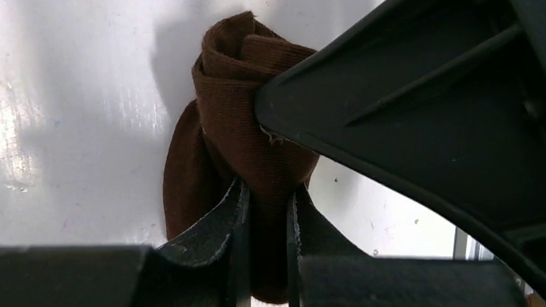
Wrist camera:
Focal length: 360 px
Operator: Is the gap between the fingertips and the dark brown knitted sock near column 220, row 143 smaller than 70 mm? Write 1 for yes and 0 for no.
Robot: 1
